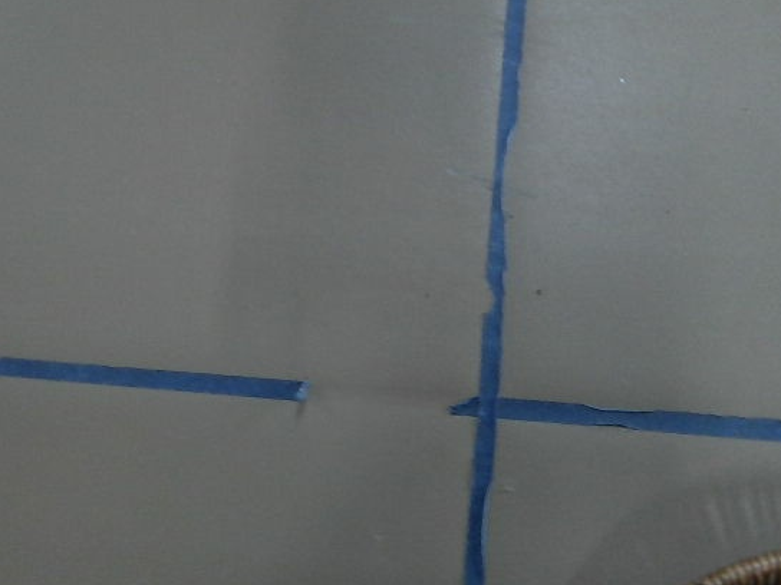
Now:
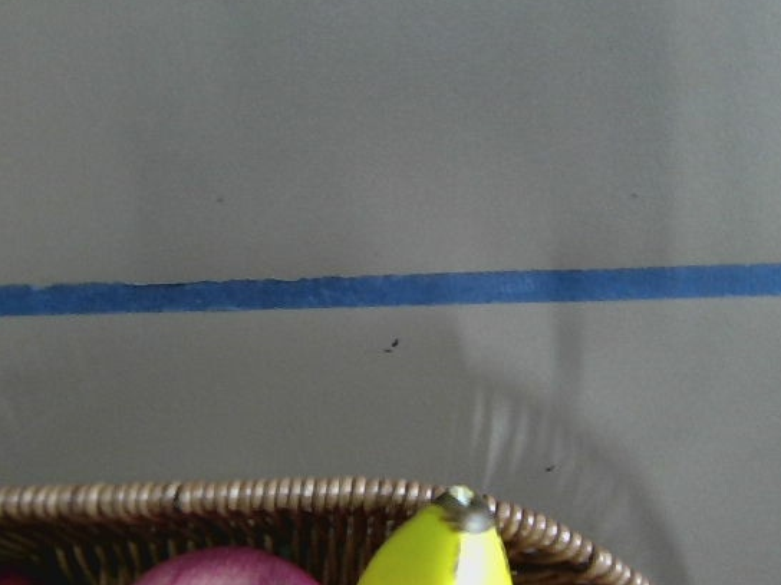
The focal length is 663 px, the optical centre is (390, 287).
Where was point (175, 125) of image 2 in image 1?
out of view
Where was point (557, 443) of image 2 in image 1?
out of view
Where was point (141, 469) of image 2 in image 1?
out of view
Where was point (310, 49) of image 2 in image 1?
out of view
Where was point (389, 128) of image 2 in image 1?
out of view
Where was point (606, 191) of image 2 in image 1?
out of view
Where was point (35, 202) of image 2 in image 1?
out of view
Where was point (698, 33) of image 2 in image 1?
out of view
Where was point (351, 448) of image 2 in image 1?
out of view
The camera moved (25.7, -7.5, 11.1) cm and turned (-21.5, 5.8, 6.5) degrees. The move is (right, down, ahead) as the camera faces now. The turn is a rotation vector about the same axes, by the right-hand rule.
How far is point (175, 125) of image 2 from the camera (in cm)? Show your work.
In image 1: out of view, so can't triangulate
Depth by eye ≈ 19.6 cm
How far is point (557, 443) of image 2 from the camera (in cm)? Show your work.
In image 1: out of view, so can't triangulate
Depth by eye ≈ 21.2 cm
